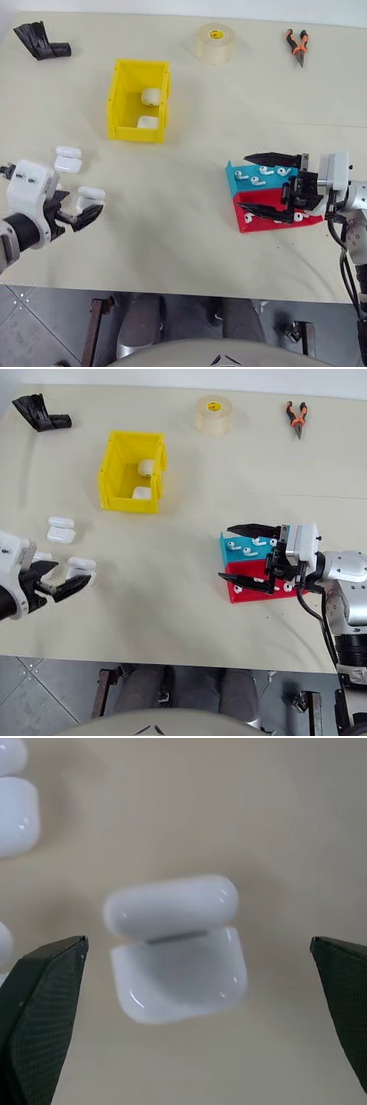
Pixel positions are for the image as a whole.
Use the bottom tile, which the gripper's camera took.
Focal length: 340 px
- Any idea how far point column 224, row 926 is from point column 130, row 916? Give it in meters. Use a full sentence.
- distance from point column 224, row 926 to point column 130, row 916 is roughly 0.04 m
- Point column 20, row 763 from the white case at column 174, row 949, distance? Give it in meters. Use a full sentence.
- A string stretched from point column 20, row 763 to the white case at column 174, row 949 would measure 0.10 m.
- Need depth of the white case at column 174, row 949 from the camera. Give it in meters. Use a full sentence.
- The white case at column 174, row 949 has a depth from the camera of 0.13 m.
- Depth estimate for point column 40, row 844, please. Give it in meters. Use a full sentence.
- The camera is separated from point column 40, row 844 by 0.15 m.
